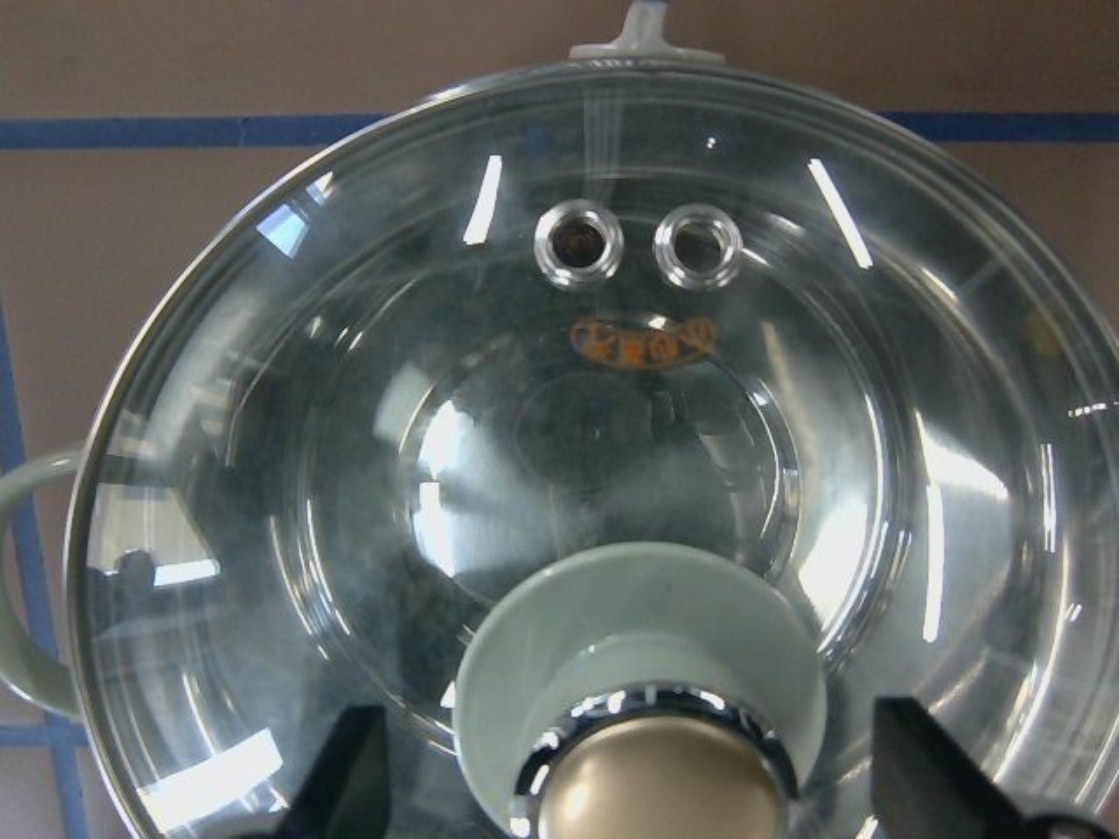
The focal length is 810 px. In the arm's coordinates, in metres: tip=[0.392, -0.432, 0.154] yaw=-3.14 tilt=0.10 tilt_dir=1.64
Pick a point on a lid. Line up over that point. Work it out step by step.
Lid: pixel (899, 392)
Spot straight below the gripper: (598, 533)
Gap right in the image ≈ 0.082 m
Gap up in the image ≈ 0.052 m
Image right, in the arm's axes = (cos(yaw), sin(yaw)) = (cos(-3.14), sin(-3.14)) = (-1.000, -0.002)
Image up, in the arm's axes = (-sin(yaw), cos(yaw)) = (0.002, -1.000)
Move = gap right · image right + gap up · image up = 0.082 · (-1.000, -0.002) + 0.052 · (0.002, -1.000) = (-0.082, -0.052) m
Target = tip + move = (0.392, -0.432) + (-0.082, -0.052) = (0.310, -0.484) m
Distance to move = √((-0.082)² + (-0.052)²) = 0.097 m
Lined up already (within 0.02 m)? 0.097 ≥ 0.02, so no
